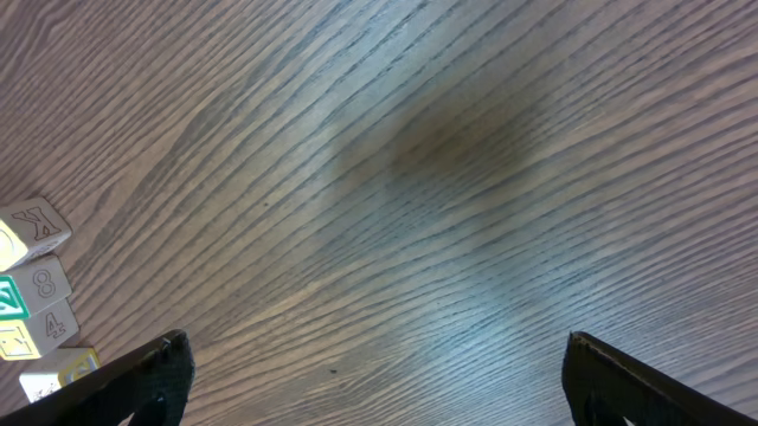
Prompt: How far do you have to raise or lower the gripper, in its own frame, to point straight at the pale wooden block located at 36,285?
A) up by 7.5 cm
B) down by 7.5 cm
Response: B

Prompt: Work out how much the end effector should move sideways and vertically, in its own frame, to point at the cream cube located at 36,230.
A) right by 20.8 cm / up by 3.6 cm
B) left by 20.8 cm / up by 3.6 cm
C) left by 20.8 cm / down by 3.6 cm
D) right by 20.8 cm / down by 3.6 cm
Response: C

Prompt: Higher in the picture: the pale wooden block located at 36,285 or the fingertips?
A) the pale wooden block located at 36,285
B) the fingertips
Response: A

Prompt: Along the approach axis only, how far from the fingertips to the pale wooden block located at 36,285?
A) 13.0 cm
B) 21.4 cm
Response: A

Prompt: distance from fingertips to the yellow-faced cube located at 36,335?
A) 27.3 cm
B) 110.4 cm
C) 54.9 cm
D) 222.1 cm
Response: A

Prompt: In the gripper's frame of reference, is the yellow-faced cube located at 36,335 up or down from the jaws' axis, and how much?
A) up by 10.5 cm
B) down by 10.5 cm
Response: B

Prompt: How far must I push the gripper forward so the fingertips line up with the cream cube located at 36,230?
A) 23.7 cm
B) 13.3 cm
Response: B

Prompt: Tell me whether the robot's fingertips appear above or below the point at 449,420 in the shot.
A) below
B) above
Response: B

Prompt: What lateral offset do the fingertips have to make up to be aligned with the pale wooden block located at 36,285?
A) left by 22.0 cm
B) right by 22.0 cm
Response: A

